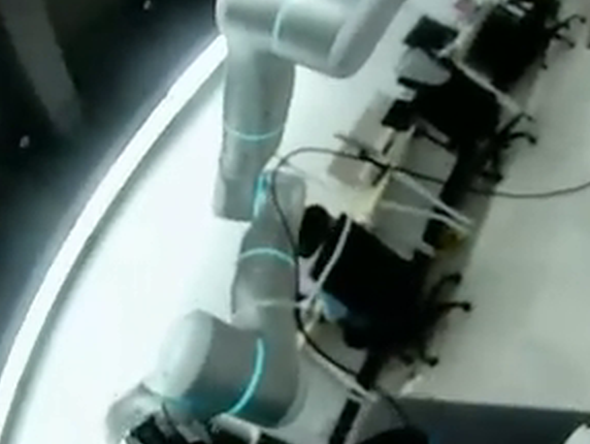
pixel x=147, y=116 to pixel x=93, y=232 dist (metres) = 0.98
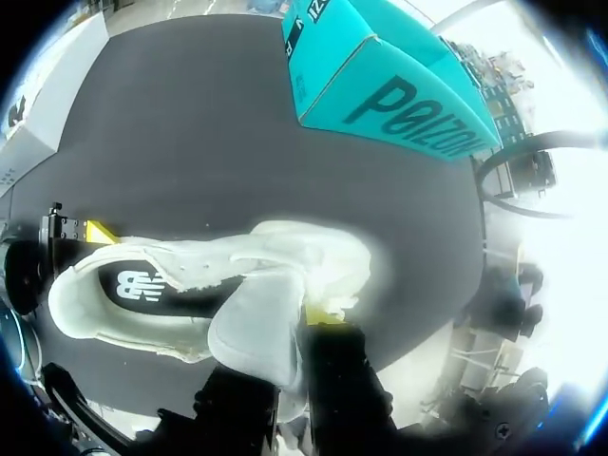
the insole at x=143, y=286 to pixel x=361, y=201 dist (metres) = 0.26
